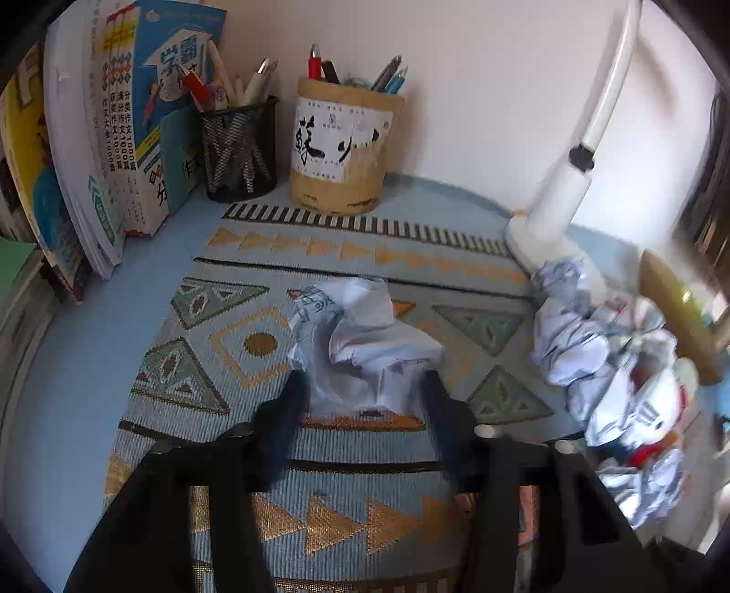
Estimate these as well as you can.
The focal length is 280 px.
Query: Find the depth of the crumpled paper ball at (365, 338). No need to be exact.
Result: The distance from the camera to the crumpled paper ball at (365, 338) is 0.12 m.
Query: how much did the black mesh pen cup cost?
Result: Can't tell from the photo.
Query: Checking: how far is the patterned mat at (256, 274) from my camera right now? No need to be exact.
Result: Looking through the camera, the patterned mat at (256, 274) is about 0.18 m away.
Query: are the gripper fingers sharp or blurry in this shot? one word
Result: Blurry
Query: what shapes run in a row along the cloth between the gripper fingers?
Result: A row of gold-coloured triangles runs along it.
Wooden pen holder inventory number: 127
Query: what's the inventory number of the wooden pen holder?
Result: The wooden pen holder's inventory number is 127.
Query: Depth of the white lamp at (561, 192) from the viewer? No need to be exact.
Result: The distance from the camera to the white lamp at (561, 192) comes out to 0.23 m.
